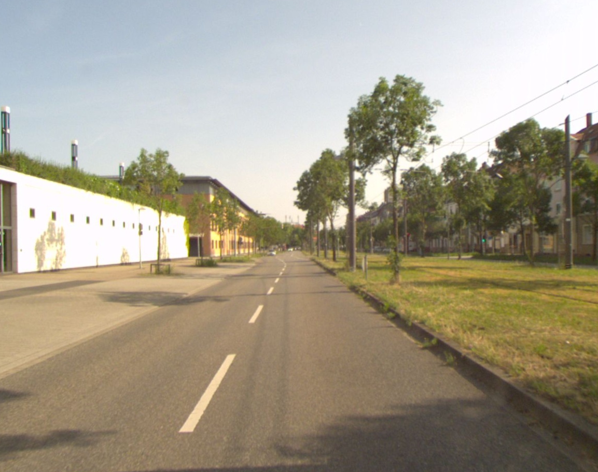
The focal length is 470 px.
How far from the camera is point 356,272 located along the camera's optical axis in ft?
81.3

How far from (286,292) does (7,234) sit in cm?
1725

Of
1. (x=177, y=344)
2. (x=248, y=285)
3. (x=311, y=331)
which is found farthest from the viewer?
(x=248, y=285)

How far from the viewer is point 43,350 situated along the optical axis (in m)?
8.33

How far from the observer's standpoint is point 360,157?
1487 cm

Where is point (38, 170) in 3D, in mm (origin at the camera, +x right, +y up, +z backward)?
(-15338, 3856, -28552)

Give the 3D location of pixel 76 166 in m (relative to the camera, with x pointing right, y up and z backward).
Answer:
(-15.16, 4.73, -32.98)

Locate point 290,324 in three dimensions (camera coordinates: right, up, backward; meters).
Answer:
(-0.17, -1.94, -10.23)

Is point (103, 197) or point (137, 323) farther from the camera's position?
point (103, 197)

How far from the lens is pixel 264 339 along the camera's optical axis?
8745 millimetres

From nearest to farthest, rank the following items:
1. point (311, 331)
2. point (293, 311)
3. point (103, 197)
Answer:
point (311, 331) < point (293, 311) < point (103, 197)

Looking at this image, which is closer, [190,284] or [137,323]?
[137,323]

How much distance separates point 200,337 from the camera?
926 cm

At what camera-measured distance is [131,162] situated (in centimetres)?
2948

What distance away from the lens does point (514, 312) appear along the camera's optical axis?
969 centimetres

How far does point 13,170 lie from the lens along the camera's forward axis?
25560mm

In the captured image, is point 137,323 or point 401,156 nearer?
point 137,323

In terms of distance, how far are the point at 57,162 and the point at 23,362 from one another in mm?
26992

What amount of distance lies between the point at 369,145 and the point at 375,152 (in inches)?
23.4

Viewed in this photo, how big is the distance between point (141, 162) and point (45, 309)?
1686cm

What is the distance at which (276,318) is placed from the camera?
11.1 meters

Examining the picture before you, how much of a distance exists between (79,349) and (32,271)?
70.2 feet

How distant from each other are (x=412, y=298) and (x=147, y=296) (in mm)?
9678
